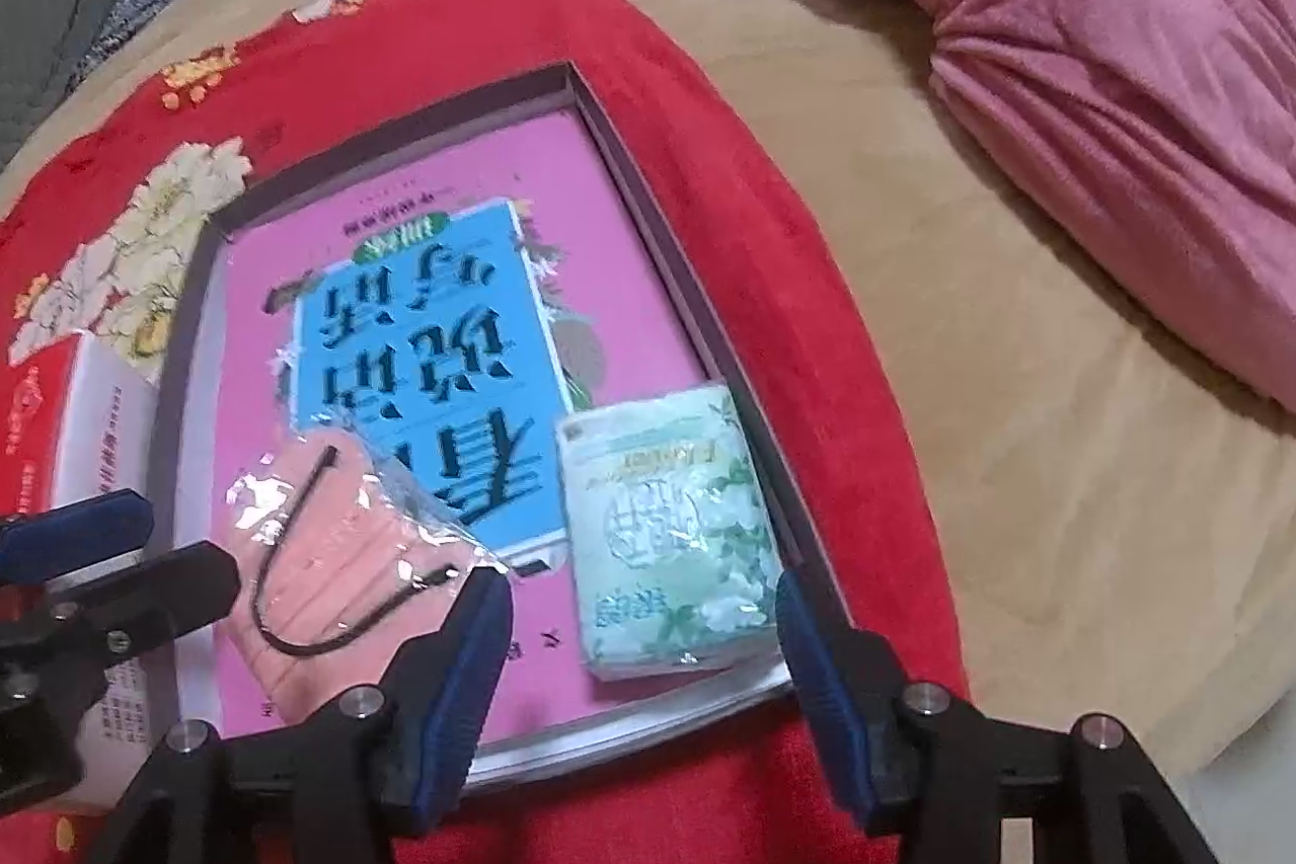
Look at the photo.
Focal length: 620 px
Prompt: camera to the green-and-white tissue pack distance pls
Response: 6.0 in

Prompt: How far should the jaws open to grab the green-and-white tissue pack?
Response: 2.0 in

